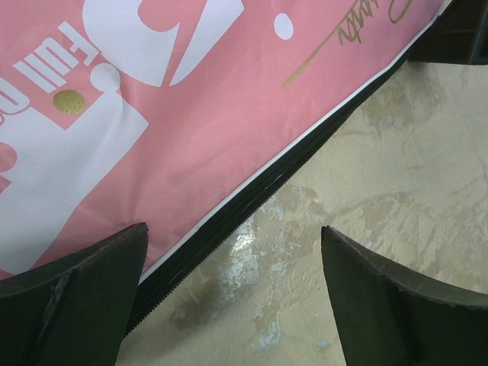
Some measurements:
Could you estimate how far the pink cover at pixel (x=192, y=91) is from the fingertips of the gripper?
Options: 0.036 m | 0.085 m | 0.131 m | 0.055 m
0.085 m
